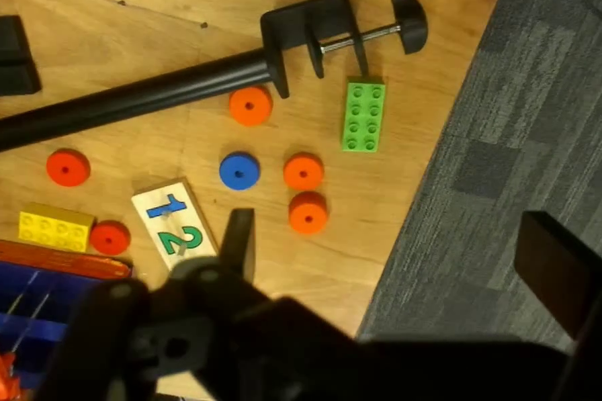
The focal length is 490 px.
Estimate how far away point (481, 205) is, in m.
1.47
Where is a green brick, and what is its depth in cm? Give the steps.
Pixel: (363, 115)
Opposite edges: (344, 113), (382, 117)
Size in the image = sqrt((382 - 344)^2 + (117 - 113)^2) = 38 px
Actual size ≈ 3.3 cm
Distance = focal length * actual size / size in the image = 490 * 3.3 / 38 = 42.6 cm
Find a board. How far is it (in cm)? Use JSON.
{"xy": [174, 222], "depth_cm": 48.6}
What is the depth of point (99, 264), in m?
0.50
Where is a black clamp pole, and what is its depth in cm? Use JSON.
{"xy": [99, 109], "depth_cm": 39.7}
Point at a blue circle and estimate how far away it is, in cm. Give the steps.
Pixel: (240, 166)
Opposite edges: (219, 171), (260, 171)
Size in the image = 260 - 219 = 41 px
Actual size ≈ 3.8 cm
Distance = focal length * actual size / size in the image = 490 * 3.8 / 41 = 45.4 cm
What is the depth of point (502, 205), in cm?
146.9
